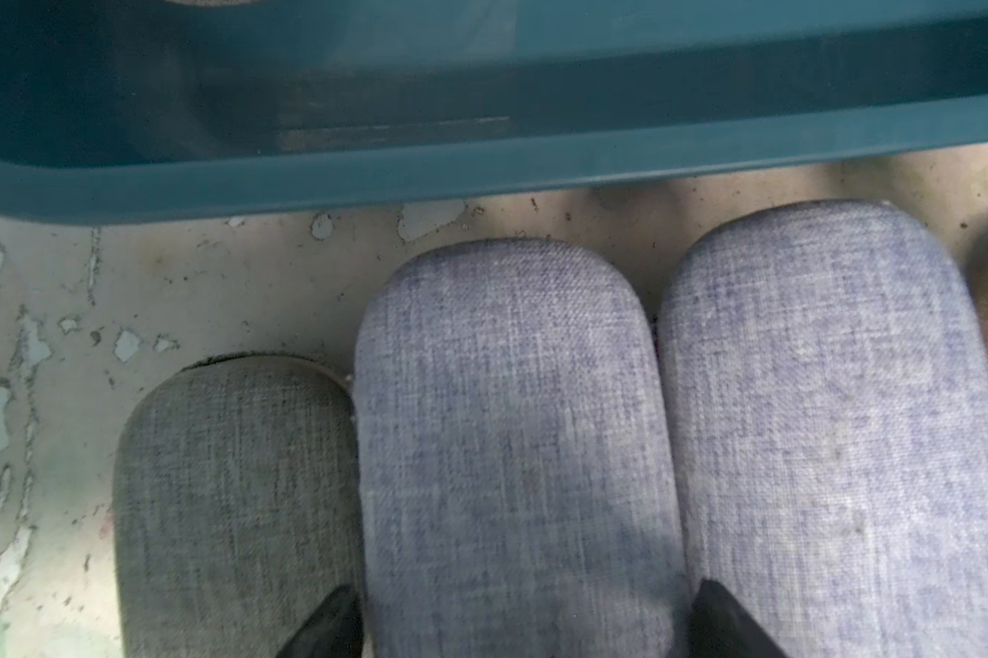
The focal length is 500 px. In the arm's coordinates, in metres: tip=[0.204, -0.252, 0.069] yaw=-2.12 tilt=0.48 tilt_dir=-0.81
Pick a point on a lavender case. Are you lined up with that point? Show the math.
Lavender case: at (516, 448)
Going straight down, the gripper lands at: (527, 583)
Error right in the image ~ -0.003 m
Error up in the image ~ 0.026 m
Image right, in the arm's axes = (cos(yaw), sin(yaw)) = (cos(-2.12), sin(-2.12)) = (-0.522, -0.853)
Image up, in the arm's axes = (-sin(yaw), cos(yaw)) = (0.853, -0.522)
Move = error right * image right + error up * image up = -0.003 * (-0.522, -0.853) + 0.026 * (0.853, -0.522) = (0.024, -0.011) m
Goal = tip + move = (0.204, -0.252) + (0.024, -0.011) = (0.228, -0.263) m
Length of the move = sqrt(0.024**2 + (-0.011)**2) = 0.026 m
Lined up (within 0.02 m)? 0.026 >= 0.02, so no
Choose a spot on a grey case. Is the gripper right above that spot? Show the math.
Grey case: at (238, 485)
Going straight down, the gripper lands at: (527, 583)
Error right in the image ~ -0.063 m
Error up in the image ~ 0.012 m
Image right, in the arm's axes = (cos(yaw), sin(yaw)) = (cos(-2.12), sin(-2.12)) = (-0.522, -0.853)
Image up, in the arm's axes = (-sin(yaw), cos(yaw)) = (0.853, -0.522)
Move = error right * image right + error up * image up = -0.063 * (-0.522, -0.853) + 0.012 * (0.853, -0.522) = (0.043, 0.047) m
Goal = tip + move = (0.204, -0.252) + (0.043, 0.047) = (0.247, -0.205) m
Length of the move = sqrt(0.043**2 + 0.047**2) = 0.064 m
Lined up (within 0.02 m)? 0.064 >= 0.02, so no
